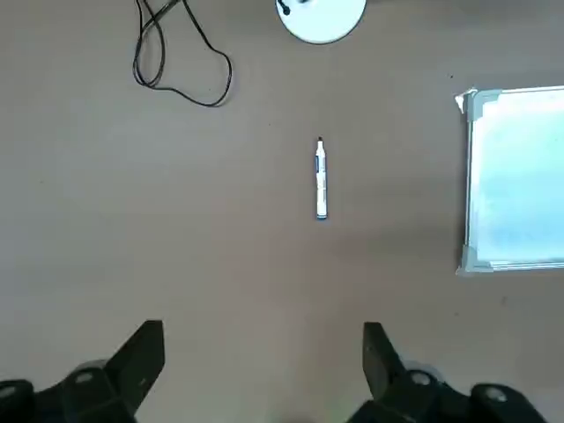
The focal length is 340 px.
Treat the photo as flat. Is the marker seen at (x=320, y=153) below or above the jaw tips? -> In the photo, the marker seen at (x=320, y=153) is above the jaw tips.
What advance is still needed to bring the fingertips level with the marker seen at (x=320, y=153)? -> I'd say 42.4 cm.
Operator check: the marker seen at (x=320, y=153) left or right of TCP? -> right
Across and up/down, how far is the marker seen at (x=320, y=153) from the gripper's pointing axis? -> Go 6.1 cm right and 10.1 cm up.
